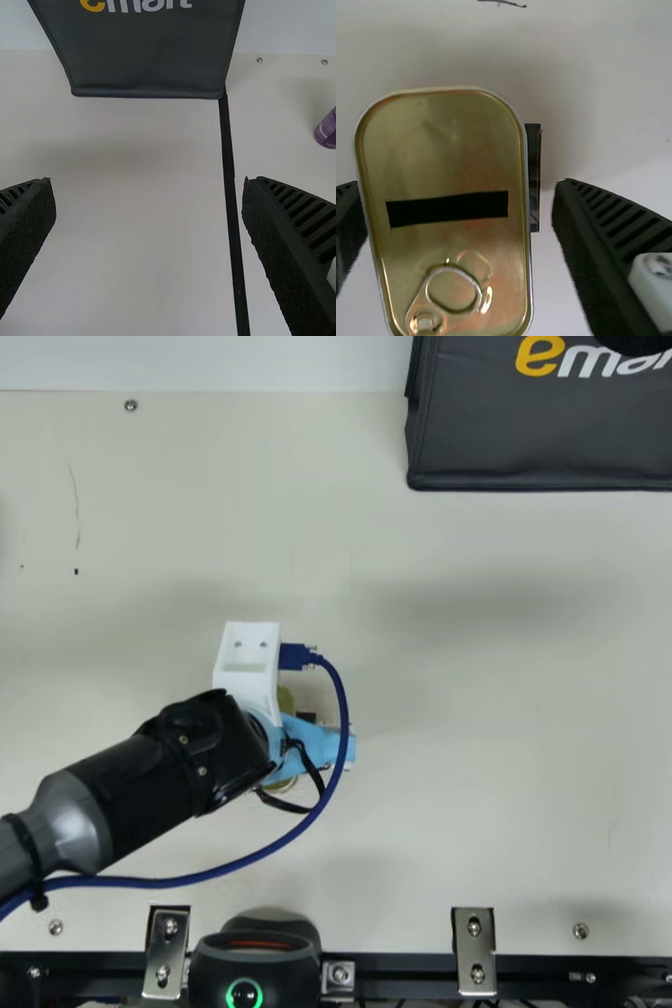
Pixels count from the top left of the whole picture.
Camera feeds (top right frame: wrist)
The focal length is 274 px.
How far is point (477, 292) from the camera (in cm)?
10.2
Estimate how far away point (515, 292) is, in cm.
10.4
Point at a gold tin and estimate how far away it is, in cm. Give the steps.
Position in the image: (446, 157)
Edge pixels: (366, 215), (529, 210)
Size in pixels = sqrt((529 - 366)^2 + (215 - 210)^2) = 163 px
Real size ≈ 5.8 cm
Distance = focal length * real size / size in pixels = 274 * 5.8 / 163 = 9.7 cm
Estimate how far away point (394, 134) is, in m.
0.090
